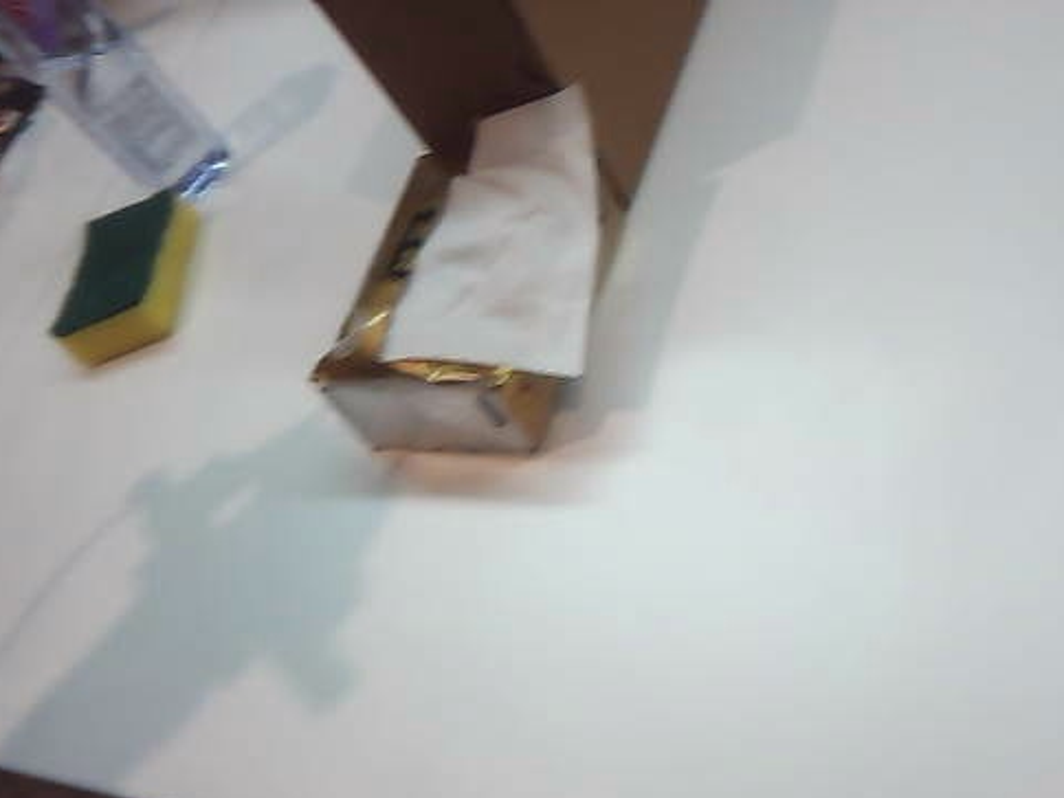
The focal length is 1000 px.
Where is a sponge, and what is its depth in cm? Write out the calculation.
Position in the image: (122, 302)
Opposite edges: (100, 361), (160, 191)
Apparent span = sqrt((160 - 100)**2 + (361 - 191)**2) = 180 px
Real span ~ 11.8 cm
Distance = focal length * real span / apparent span = 1000 * 11.8 / 180 = 65.6 cm
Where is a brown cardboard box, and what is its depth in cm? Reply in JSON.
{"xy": [453, 60], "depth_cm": 43.9}
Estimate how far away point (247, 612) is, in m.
0.47
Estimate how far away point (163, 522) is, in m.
0.53
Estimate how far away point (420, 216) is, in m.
0.45
